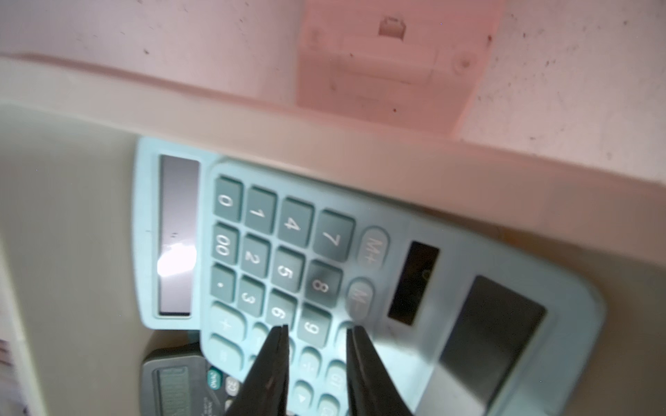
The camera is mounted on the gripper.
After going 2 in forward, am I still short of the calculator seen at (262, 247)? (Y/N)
N
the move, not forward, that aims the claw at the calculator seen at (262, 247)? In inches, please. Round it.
1 to the left, 1 up
